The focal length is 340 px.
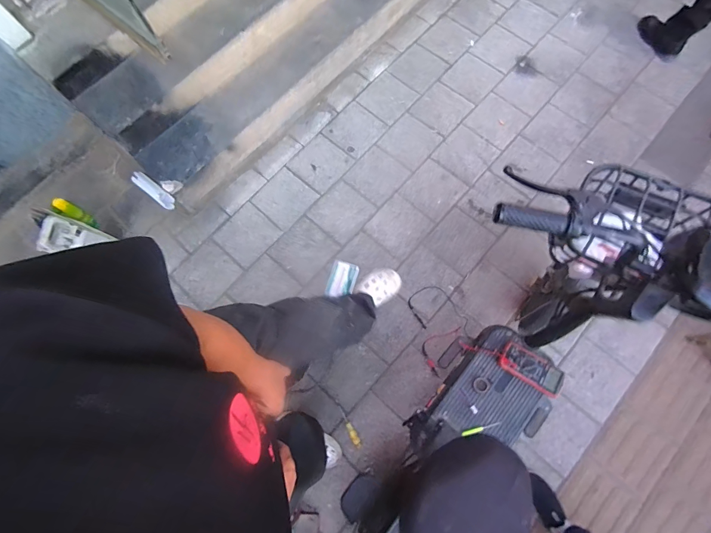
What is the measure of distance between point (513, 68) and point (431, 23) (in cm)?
45.9

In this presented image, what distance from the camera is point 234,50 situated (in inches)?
50.94

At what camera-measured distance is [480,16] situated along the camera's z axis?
5.547ft

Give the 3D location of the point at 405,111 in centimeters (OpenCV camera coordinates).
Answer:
(22.8, -70.0, 152.0)

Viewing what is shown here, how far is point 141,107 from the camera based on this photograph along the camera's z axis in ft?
3.806

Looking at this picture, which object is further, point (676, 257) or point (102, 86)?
point (102, 86)

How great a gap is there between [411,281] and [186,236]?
94.2cm

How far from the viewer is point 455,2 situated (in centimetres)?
170.9

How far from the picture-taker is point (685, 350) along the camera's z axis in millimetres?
1265

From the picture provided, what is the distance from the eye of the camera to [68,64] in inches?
43.18

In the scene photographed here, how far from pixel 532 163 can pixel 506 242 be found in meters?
0.386

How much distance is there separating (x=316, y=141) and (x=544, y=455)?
1537mm

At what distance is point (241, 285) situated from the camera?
1.349 metres

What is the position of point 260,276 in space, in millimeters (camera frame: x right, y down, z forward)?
(-378, 39, 1344)

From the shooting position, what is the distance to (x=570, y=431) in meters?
1.246

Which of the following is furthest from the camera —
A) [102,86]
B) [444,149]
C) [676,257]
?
[444,149]

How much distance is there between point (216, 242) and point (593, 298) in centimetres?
129.5

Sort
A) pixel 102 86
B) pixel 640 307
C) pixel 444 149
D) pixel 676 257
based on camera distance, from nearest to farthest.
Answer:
1. pixel 676 257
2. pixel 640 307
3. pixel 102 86
4. pixel 444 149

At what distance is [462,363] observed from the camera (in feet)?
3.348

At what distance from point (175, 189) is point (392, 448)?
127.1cm

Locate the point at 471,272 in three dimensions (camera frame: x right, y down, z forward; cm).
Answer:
(46.3, 2.5, 134.1)

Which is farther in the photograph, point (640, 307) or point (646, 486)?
point (646, 486)

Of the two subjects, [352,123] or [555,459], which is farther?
[352,123]
